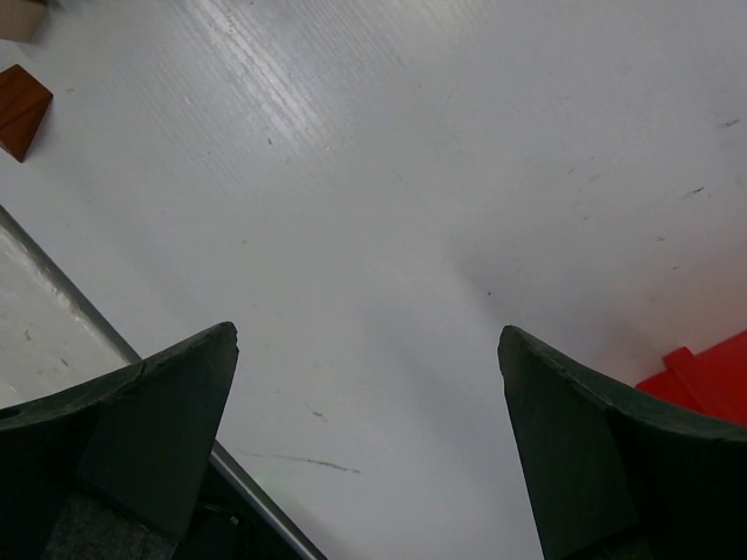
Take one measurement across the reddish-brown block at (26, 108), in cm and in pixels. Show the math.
Real size ~ 5.3 cm
Edge pixels: (26, 71), (26, 154)
Size in the image = 154 - 71 = 83 px
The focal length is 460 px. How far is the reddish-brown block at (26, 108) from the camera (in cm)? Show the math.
Distance from the camera = focal length * real size / size in the image = 460 * 5.3 / 83 = 29.4 cm
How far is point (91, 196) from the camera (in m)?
0.32
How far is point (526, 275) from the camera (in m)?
0.28
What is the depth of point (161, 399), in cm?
10.0
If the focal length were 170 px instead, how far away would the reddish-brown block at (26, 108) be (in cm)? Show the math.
Distance from the camera = focal length * real size / size in the image = 170 * 5.3 / 83 = 10.9 cm
